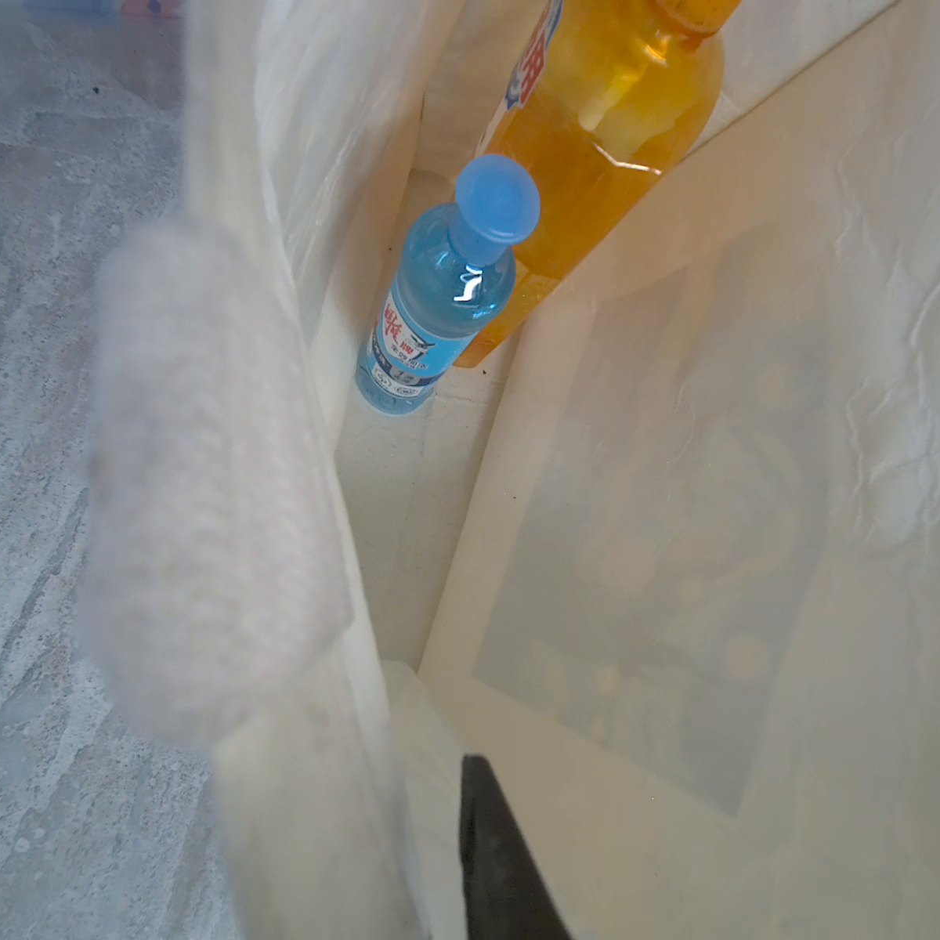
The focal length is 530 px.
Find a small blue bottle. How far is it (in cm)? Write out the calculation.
Pixel: (453, 279)
Edge pixels: (399, 266), (503, 307)
Apparent span = sqrt((503 - 399)^2 + (307 - 266)^2) = 112 px
Physical span ≈ 4.6 cm
Distance = focal length * physical span / apparent span = 530 * 4.6 / 112 = 21.8 cm
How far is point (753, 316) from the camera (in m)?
0.23
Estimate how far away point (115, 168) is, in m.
0.31
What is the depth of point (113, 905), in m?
0.26
